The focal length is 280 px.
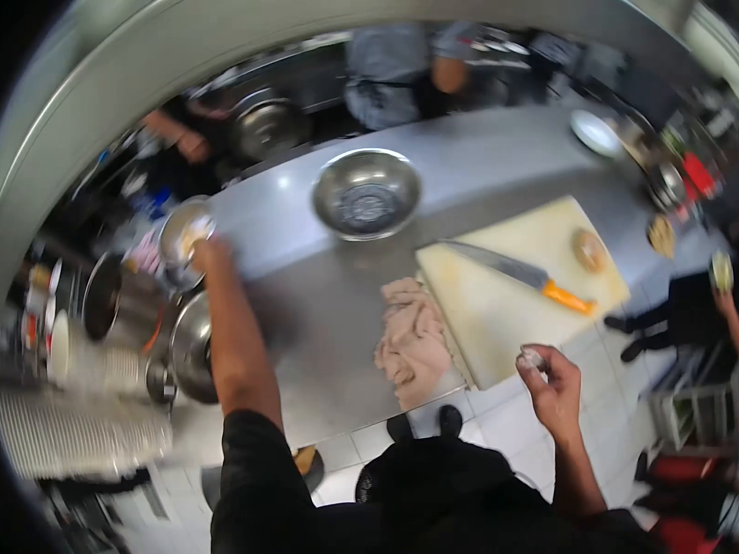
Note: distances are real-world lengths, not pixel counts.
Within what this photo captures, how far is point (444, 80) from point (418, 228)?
40.8 cm

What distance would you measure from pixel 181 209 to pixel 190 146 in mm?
474

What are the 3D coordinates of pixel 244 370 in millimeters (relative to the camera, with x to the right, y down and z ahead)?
(-156, 112, 309)

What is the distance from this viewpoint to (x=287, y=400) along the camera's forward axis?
498 millimetres

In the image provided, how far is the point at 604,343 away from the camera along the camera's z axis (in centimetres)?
118.9

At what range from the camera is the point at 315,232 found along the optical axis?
2.212 feet

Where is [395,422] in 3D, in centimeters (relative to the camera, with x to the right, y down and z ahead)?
(10.8, 68.3, 120.1)

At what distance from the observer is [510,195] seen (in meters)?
0.636

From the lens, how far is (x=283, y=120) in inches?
45.63

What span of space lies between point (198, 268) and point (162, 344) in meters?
0.194

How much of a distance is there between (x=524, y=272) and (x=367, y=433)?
1083 millimetres

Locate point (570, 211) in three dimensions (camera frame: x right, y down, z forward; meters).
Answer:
(0.495, -0.169, 0.562)

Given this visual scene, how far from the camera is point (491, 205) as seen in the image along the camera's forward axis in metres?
0.644

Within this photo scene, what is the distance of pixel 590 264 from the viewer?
47.2 centimetres

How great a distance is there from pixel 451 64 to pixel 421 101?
0.614 feet

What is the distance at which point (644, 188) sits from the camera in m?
0.613

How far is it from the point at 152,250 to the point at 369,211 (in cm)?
67.1

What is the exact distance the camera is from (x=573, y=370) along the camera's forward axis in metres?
0.268
